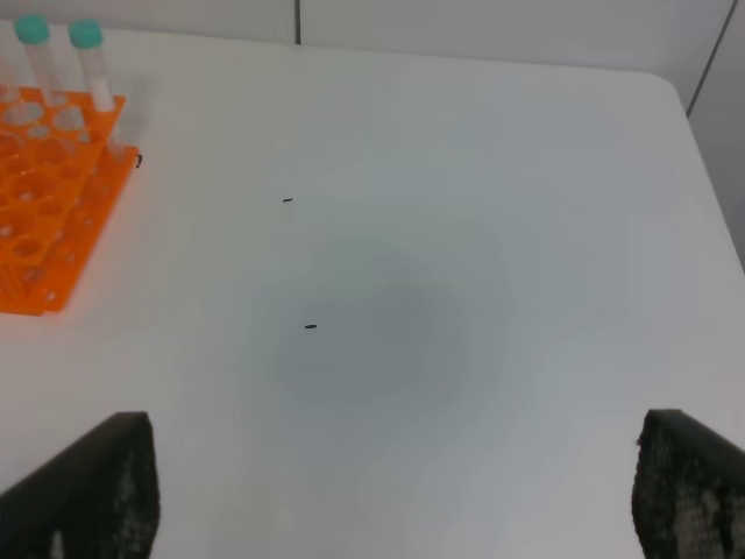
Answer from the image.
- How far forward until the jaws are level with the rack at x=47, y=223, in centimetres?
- 32.5 centimetres from the fingertips.
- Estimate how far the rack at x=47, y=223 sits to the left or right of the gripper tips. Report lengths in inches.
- 7.6 inches left to line up with the rack at x=47, y=223.
